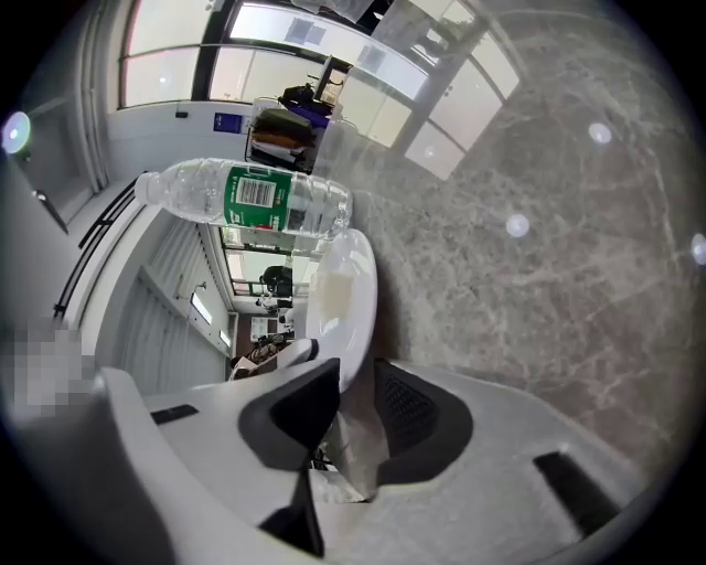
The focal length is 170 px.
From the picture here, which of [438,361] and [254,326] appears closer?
[438,361]

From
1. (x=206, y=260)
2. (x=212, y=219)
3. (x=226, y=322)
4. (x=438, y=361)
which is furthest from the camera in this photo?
(x=226, y=322)

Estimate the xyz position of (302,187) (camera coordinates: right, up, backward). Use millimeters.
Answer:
(-45, 80, -132)

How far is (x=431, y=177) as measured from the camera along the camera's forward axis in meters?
0.085

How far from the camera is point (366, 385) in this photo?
130 mm

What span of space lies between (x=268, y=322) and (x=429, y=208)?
591.3 cm

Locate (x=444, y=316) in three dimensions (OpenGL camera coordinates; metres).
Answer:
(0.045, -0.019, -0.076)

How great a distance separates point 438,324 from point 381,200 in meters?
0.106

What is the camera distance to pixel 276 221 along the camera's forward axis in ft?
0.447

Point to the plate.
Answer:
[351, 290]

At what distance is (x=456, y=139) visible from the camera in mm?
68

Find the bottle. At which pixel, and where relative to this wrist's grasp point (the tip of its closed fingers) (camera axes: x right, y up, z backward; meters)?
[255, 199], offset (-0.074, 0.118, -0.011)

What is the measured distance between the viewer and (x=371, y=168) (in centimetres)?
14.7

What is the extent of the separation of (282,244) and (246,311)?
11.185ft

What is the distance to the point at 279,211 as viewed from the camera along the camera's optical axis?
0.428ft

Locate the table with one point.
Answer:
(552, 255)

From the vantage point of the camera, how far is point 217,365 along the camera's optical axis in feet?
11.845

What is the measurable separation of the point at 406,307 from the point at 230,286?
594.9cm

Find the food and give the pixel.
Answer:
(328, 292)

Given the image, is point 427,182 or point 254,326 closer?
point 427,182

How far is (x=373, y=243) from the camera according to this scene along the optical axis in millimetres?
138
